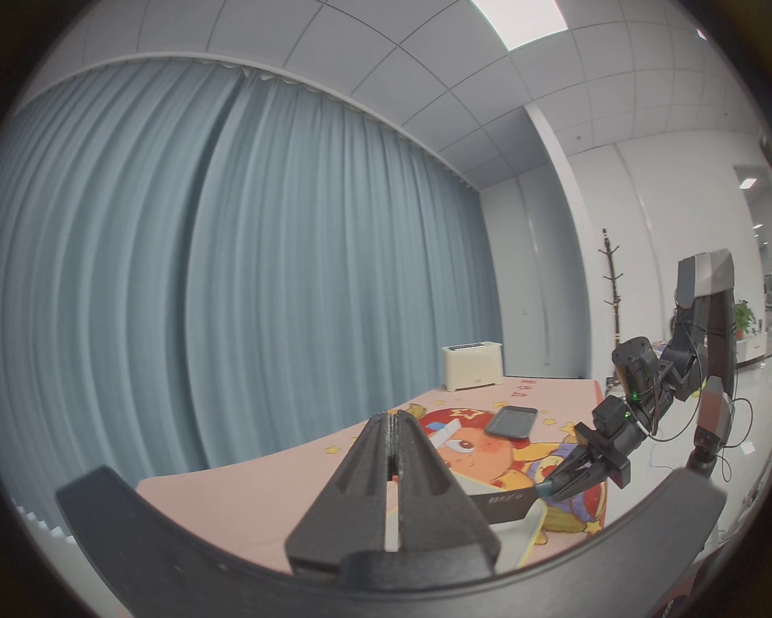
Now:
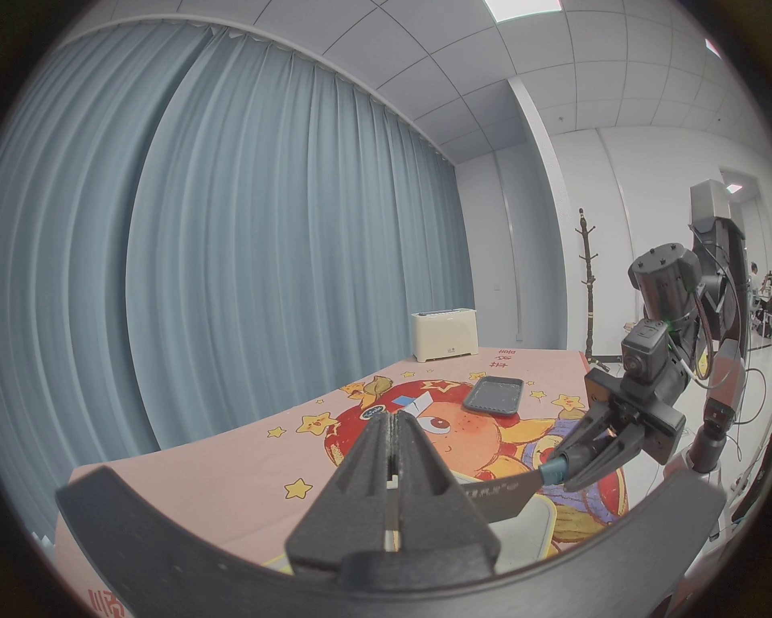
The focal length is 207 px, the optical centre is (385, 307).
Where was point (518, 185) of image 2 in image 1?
[541, 208]
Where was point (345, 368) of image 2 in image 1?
[379, 393]
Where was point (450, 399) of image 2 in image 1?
[475, 425]
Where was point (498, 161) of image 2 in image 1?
[520, 184]
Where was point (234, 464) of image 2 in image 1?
[302, 474]
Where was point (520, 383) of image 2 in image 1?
[535, 412]
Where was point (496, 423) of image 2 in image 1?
[511, 445]
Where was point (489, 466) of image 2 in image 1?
[501, 477]
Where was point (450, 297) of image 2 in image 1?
[478, 322]
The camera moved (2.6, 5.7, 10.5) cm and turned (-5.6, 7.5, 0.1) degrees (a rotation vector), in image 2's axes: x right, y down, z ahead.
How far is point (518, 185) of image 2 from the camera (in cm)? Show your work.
Same point in image 1: (541, 208)
Lens distortion: too large to triangulate
Depth ≈ 200.4 cm
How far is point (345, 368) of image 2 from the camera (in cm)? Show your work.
Same point in image 1: (379, 393)
Lens distortion: small
Without the rotation = (379, 393) rotated by (5.6, -7.5, -0.1) degrees = (352, 371)
Shift in x = 352 - 345 = 7 px, too small to triangulate
Depth ≈ 114.2 cm
